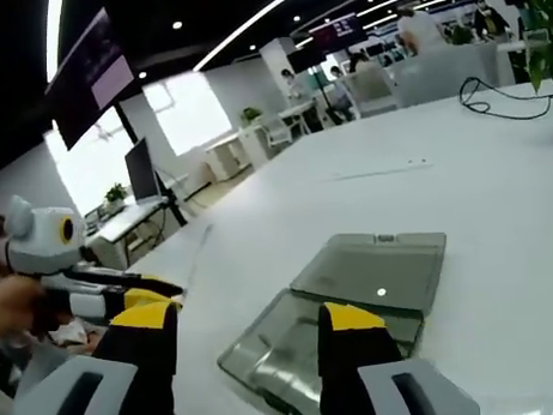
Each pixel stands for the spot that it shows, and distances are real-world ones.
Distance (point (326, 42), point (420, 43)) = 3.7 feet
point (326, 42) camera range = 7.7 feet
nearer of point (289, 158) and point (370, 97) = point (289, 158)
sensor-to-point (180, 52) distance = 13.5 feet
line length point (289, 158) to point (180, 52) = 15.3 feet
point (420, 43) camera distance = 5.2 feet
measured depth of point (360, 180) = 1.8 feet
